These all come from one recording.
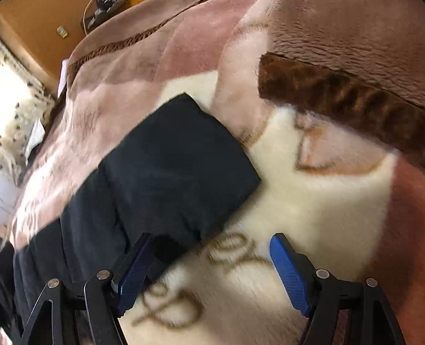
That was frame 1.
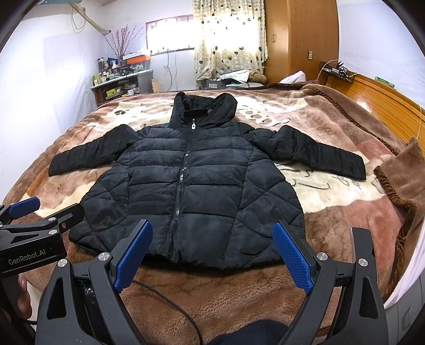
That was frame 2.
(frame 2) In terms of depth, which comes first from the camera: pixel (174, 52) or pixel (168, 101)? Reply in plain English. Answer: Pixel (168, 101) is nearer the lens.
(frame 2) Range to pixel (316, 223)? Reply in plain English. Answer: About 29.9 centimetres from the camera.
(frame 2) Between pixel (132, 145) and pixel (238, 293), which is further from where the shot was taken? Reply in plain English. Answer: Pixel (132, 145) sits farther back.
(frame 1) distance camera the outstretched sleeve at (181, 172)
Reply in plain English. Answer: Maybe 14.1 centimetres.
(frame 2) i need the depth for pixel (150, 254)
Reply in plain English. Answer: 22.5 centimetres, roughly.
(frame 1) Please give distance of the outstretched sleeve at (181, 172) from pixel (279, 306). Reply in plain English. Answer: approx 11.6 centimetres
